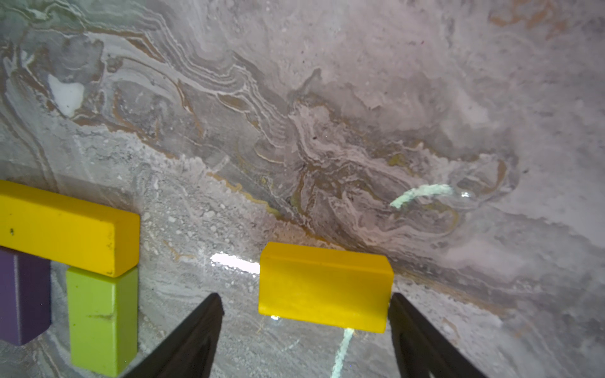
camera-to-yellow block seen at 320,285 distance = 10 cm
